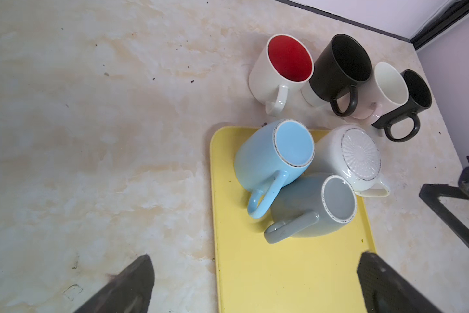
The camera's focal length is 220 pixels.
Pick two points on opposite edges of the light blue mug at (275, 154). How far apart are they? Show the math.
Actual span ≈ 11.8 cm
Edge pixels: (244, 188), (303, 125)
Apparent span = sqrt((303 - 244)^2 + (188 - 125)^2) = 86 px
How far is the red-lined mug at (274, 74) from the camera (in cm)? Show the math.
Actual span ≈ 11.2 cm
Edge pixels: (255, 97), (302, 44)
Apparent span = sqrt((302 - 255)^2 + (97 - 44)^2) = 71 px
Depth = focal length * actual span / apparent span = 220 * 11.2 / 71 = 34.7 cm
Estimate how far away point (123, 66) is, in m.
0.311
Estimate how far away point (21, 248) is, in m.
0.215
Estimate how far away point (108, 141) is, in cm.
27.4
